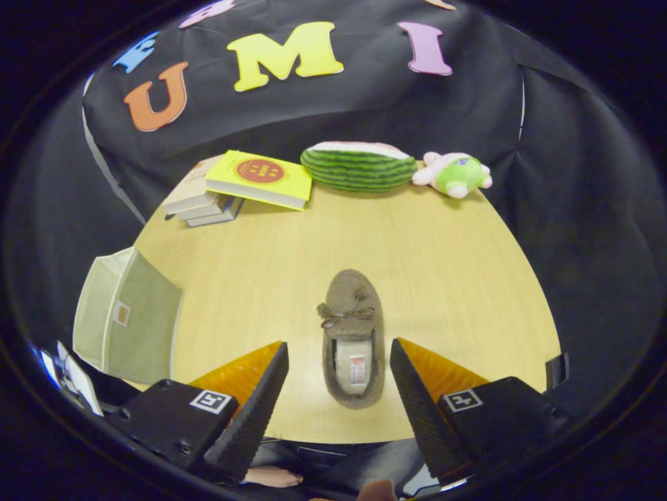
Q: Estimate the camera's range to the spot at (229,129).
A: 61.7 centimetres
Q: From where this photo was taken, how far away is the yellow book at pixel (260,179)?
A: 53.7 centimetres
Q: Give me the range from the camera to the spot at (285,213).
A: 55.8 centimetres
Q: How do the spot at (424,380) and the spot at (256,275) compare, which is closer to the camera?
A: the spot at (424,380)
